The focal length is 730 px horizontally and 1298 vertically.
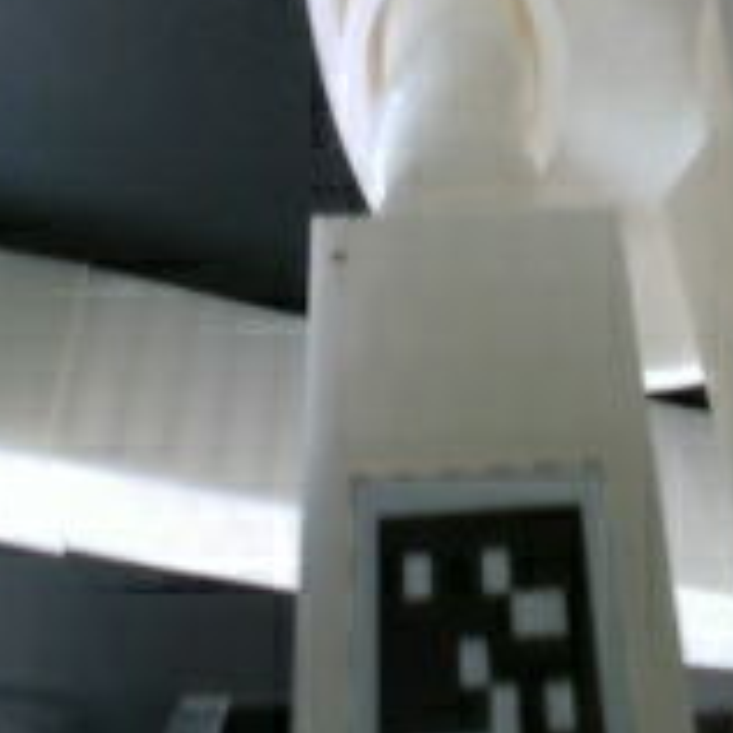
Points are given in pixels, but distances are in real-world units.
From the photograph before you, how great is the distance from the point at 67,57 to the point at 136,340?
0.036 meters

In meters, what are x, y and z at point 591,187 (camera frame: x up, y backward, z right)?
(0.020, -0.141, 0.044)

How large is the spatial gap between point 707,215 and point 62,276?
0.442ft

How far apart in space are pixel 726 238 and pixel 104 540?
0.426 feet

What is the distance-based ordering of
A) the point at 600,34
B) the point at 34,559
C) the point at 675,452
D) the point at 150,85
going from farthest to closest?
the point at 34,559
the point at 675,452
the point at 150,85
the point at 600,34

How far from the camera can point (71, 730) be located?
290mm

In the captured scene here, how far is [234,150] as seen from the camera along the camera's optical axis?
15.4 cm

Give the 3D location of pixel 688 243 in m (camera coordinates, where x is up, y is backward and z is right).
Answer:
(0.012, -0.124, 0.056)

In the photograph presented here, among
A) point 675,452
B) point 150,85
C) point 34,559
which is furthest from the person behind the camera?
point 34,559

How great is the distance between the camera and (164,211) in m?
0.164

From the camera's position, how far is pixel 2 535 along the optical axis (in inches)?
6.58

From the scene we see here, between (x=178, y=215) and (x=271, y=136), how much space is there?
0.084 feet

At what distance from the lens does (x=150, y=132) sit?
0.154 m

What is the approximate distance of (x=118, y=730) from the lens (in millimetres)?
287

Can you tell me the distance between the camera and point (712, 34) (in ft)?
0.405

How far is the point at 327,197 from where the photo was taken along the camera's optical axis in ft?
0.519

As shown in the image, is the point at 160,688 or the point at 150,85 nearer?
the point at 150,85

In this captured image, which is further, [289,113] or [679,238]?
[289,113]

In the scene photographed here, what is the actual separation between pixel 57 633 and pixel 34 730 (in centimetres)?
5.2

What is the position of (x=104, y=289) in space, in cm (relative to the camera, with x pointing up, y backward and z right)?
(1.0, -17.0, -5.8)

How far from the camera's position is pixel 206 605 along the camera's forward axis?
0.240 metres

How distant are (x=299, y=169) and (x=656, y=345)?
0.075 meters
